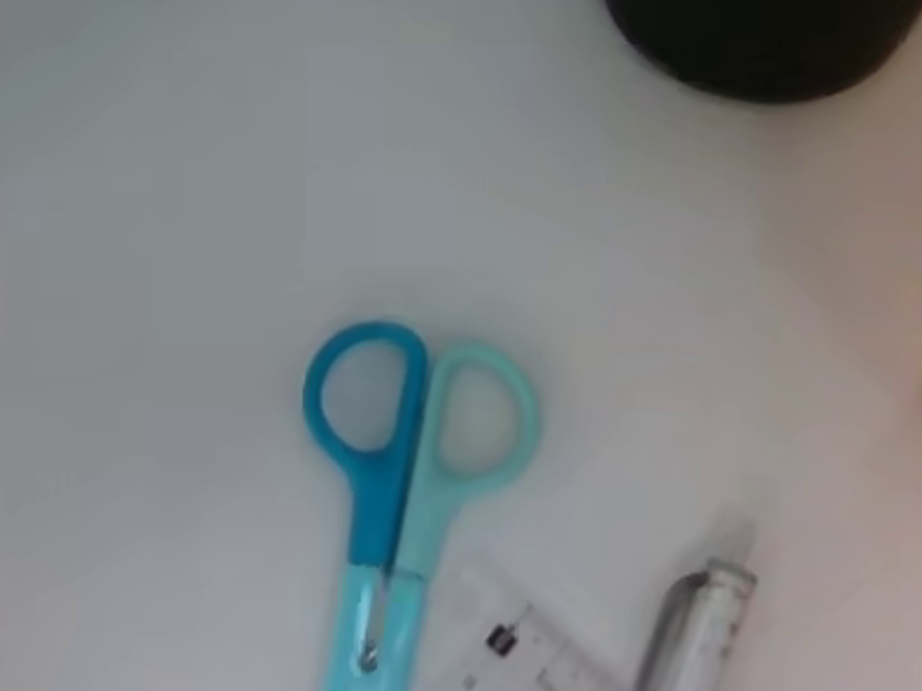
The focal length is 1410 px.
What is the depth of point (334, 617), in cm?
29.7
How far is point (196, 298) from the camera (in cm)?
32.8
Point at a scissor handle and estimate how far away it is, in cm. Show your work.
Location: (376, 471)
Opposite edges: (312, 433), (413, 450)
Size in pixels = sqrt((413 - 312)^2 + (450 - 433)^2) = 102 px
Actual size ≈ 2.3 cm
Depth = focal length * actual size / size in pixels = 1410 * 2.3 / 102 = 31.8 cm
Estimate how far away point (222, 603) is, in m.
0.30
